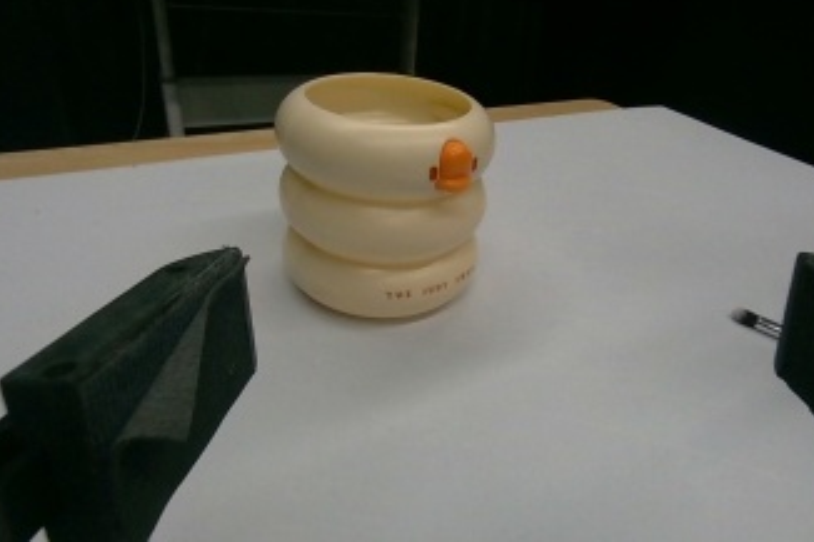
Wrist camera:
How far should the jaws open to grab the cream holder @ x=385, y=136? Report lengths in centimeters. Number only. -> 9.4
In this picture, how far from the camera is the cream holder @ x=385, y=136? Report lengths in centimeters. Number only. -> 22.0
